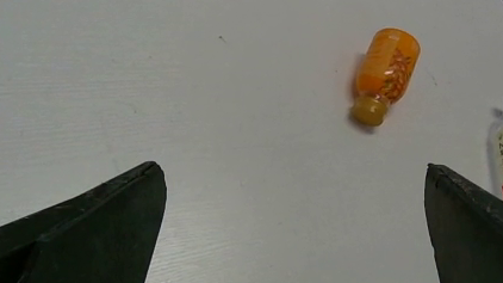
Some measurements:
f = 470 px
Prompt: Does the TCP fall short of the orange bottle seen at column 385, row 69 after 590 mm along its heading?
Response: No

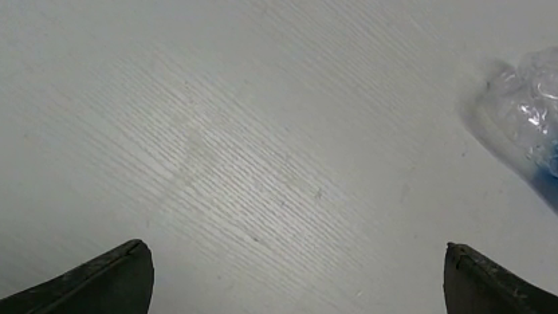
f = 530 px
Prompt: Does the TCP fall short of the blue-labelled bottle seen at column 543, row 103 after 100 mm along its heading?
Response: Yes

